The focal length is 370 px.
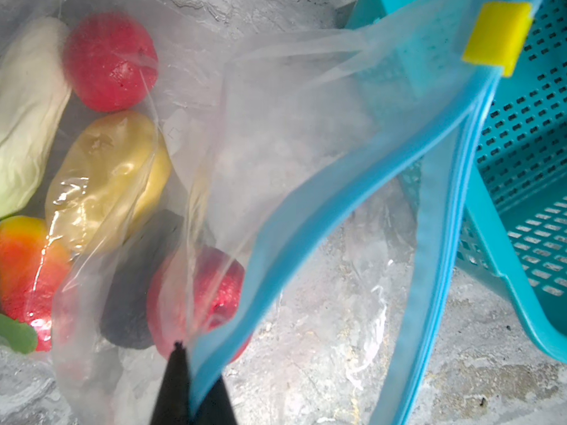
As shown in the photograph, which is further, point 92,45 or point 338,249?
point 338,249

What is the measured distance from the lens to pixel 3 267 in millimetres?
191

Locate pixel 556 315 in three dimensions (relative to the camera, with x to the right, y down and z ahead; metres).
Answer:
(0.154, 0.053, 0.273)

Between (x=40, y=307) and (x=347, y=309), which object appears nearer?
(x=40, y=307)

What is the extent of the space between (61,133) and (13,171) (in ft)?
0.15

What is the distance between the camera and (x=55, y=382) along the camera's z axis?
0.809ft

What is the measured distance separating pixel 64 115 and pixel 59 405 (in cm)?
18.9

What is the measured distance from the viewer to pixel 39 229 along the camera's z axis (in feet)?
0.65

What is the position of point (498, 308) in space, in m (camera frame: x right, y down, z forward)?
(0.172, 0.071, 0.377)

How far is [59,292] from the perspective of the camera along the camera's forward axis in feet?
0.68

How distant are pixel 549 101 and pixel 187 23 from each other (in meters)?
0.33

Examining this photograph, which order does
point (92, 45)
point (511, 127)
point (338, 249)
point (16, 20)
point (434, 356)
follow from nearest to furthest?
point (92, 45) → point (16, 20) → point (338, 249) → point (434, 356) → point (511, 127)

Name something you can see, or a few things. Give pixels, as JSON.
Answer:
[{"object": "yellow slider", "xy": [497, 34]}, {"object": "clear zip-top bag", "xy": [297, 107]}]

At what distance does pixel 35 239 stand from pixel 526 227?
0.37 meters

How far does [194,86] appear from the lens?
0.906 ft

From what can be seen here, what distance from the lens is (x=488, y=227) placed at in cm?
23.7

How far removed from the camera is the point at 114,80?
0.685 feet

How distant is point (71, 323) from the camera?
225mm
